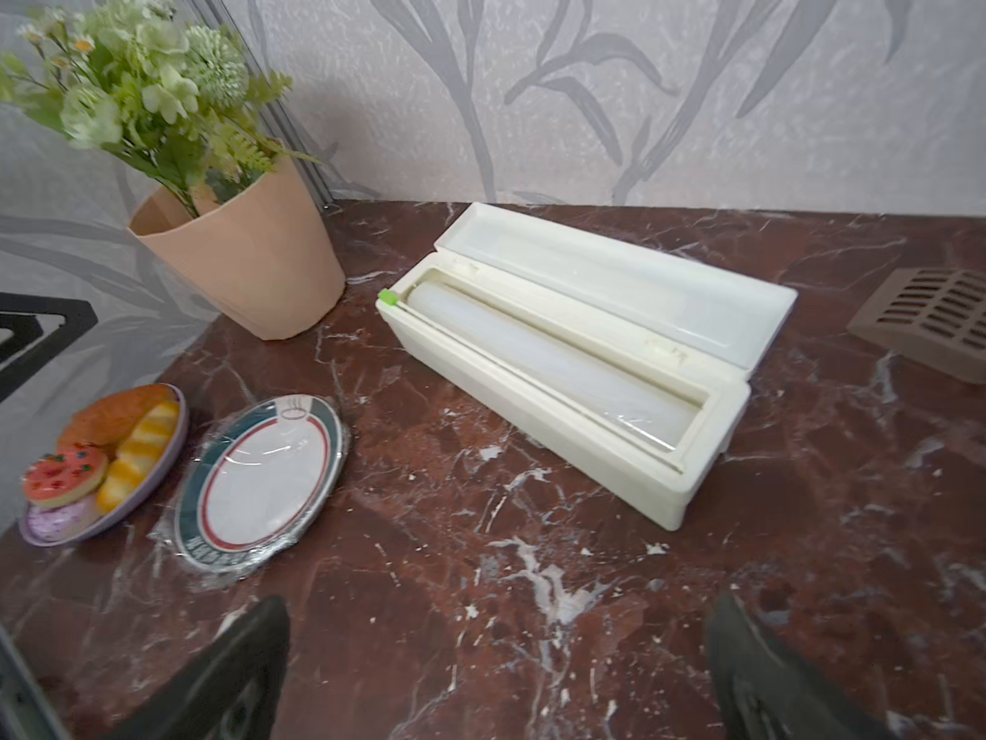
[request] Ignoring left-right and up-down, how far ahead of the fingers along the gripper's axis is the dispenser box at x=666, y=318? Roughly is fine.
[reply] 10 inches
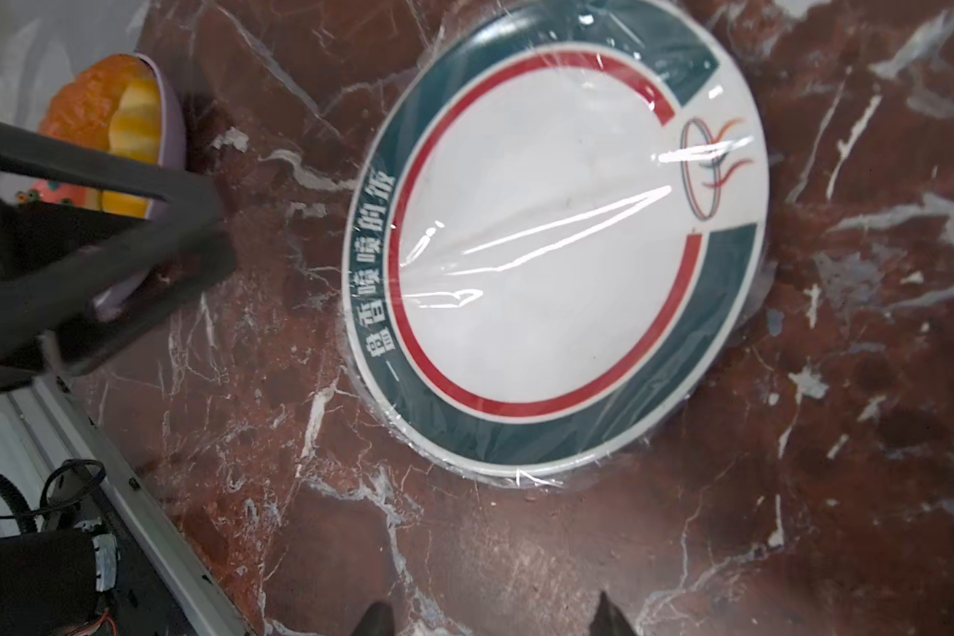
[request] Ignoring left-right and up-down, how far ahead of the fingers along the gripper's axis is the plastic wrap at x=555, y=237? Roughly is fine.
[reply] 5 inches
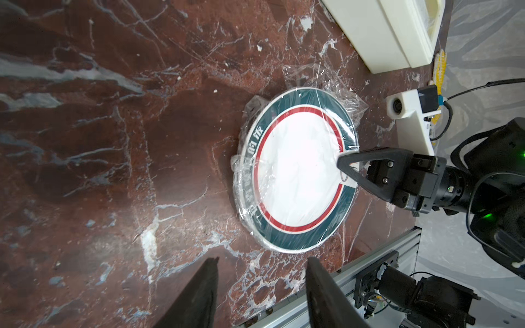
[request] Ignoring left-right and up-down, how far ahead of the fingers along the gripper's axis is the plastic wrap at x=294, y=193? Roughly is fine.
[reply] 5 inches
